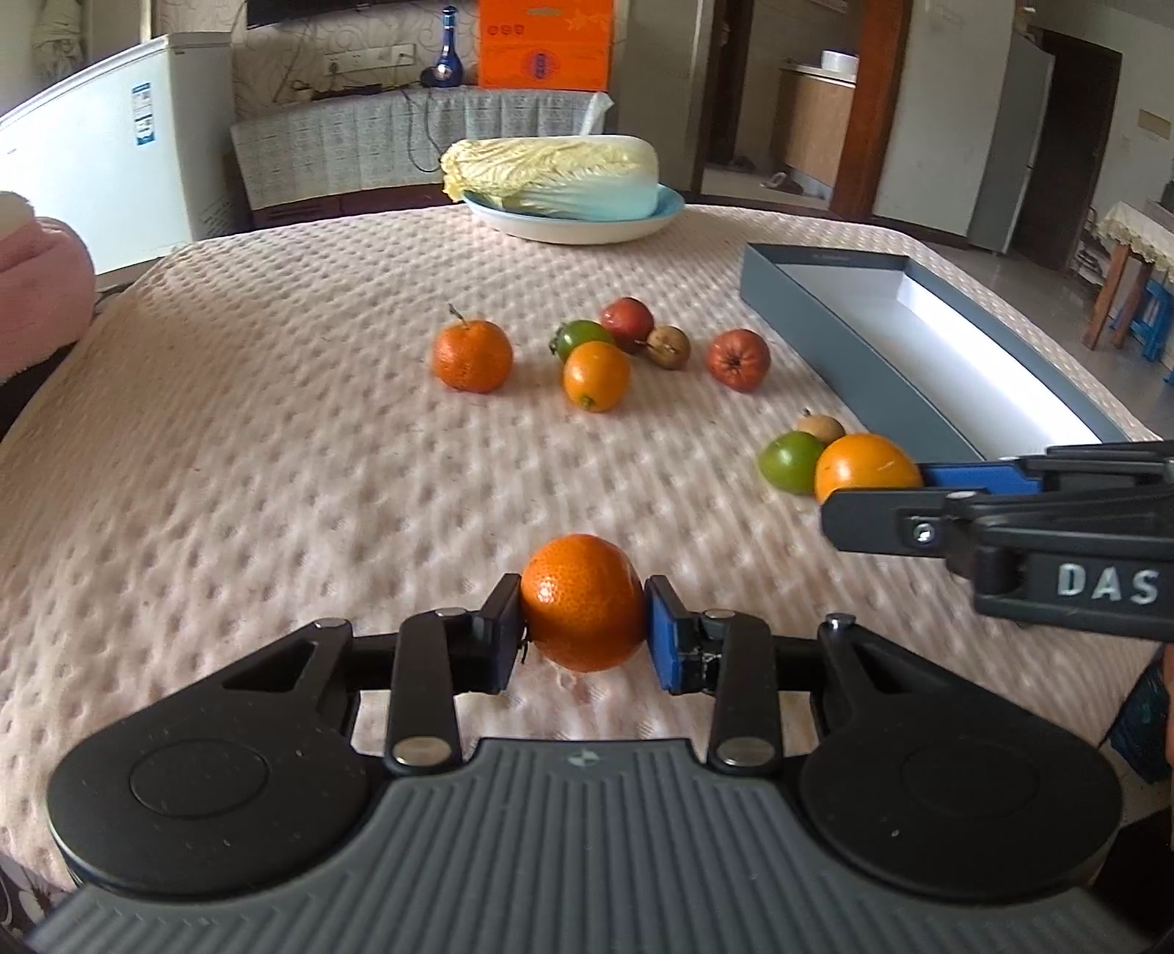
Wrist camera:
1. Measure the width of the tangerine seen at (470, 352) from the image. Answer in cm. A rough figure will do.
4
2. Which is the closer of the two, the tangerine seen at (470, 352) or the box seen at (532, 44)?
tangerine
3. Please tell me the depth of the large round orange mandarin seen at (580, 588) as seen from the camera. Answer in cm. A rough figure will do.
13
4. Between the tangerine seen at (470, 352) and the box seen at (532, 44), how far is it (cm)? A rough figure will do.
160
